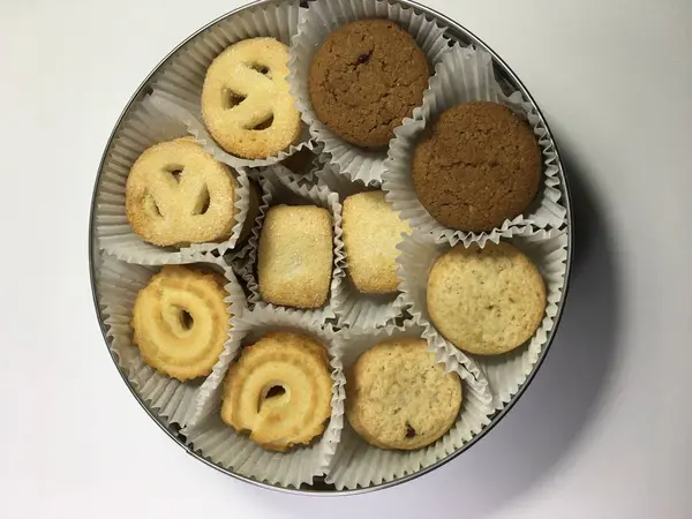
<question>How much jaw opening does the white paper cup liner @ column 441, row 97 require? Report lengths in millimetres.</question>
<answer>71 millimetres</answer>
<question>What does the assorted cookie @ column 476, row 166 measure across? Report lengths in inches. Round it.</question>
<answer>2 inches</answer>
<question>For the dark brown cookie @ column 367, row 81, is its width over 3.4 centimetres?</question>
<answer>yes</answer>
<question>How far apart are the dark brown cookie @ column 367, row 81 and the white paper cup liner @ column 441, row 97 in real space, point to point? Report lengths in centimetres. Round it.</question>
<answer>3 centimetres</answer>
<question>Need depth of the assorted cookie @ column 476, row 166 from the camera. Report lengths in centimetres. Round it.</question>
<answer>41 centimetres</answer>
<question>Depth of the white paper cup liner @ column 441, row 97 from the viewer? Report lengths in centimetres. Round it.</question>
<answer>43 centimetres</answer>
